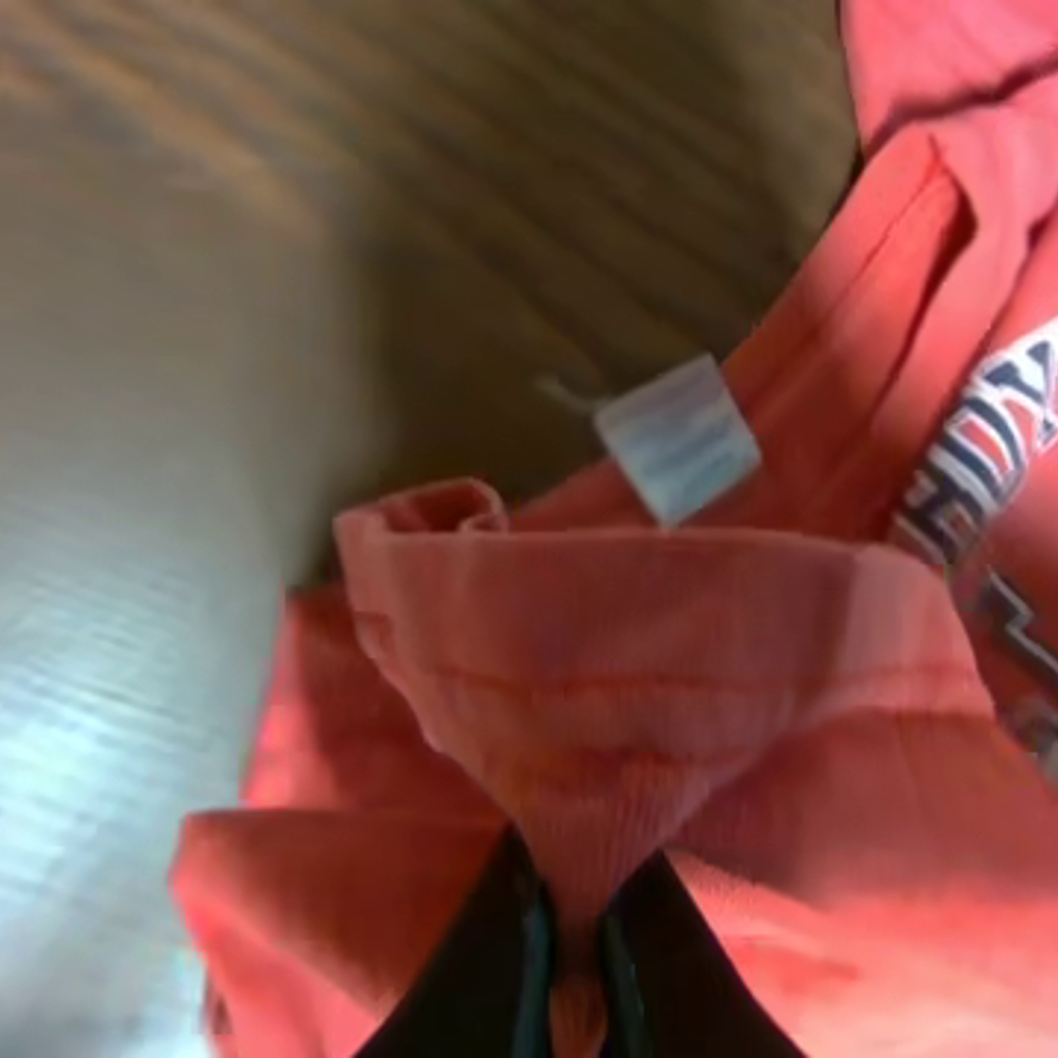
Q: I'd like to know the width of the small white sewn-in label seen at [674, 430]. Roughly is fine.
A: roughly 3 cm
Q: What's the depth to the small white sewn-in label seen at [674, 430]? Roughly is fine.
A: roughly 24 cm
